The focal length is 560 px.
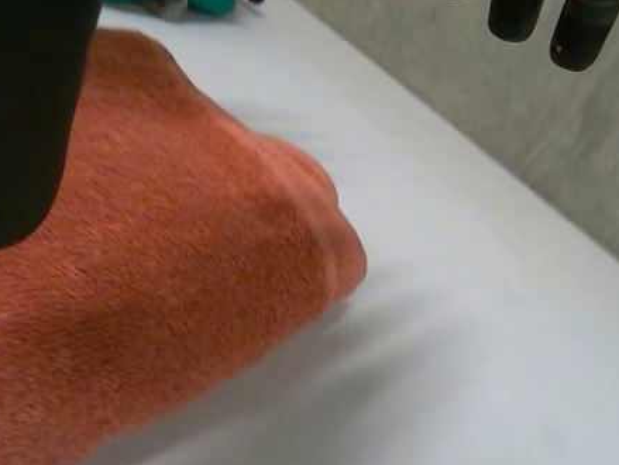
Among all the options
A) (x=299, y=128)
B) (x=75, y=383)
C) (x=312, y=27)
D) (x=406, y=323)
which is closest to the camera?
(x=75, y=383)

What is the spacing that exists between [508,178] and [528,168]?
0.03 meters

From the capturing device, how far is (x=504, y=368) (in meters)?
0.31

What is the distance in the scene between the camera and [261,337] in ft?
0.71

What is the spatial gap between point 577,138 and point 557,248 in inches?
5.98

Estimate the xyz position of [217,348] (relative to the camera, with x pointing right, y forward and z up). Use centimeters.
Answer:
(-3.2, 20.2, -4.1)

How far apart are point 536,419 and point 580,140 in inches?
15.46

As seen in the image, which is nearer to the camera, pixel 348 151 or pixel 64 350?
pixel 64 350

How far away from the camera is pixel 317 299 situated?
23.8 cm

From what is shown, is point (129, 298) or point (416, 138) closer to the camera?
point (129, 298)

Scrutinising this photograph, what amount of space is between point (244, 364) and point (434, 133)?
465mm

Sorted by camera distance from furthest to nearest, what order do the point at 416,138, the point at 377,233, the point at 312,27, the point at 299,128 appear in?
the point at 312,27 > the point at 416,138 > the point at 299,128 > the point at 377,233

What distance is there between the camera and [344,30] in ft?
2.53

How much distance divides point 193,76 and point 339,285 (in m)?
0.24

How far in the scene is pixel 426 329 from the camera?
0.31m

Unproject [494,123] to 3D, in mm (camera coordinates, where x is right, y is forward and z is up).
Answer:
(220, 644, 130)

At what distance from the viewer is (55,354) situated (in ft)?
0.55

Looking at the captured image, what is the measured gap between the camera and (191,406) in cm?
20.9

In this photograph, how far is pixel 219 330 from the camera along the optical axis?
0.20 meters

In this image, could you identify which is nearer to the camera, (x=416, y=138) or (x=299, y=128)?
(x=299, y=128)

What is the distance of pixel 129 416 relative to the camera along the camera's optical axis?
179mm

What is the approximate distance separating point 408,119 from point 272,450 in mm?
462

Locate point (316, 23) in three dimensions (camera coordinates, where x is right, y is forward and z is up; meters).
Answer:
(0.010, 0.775, 0.299)
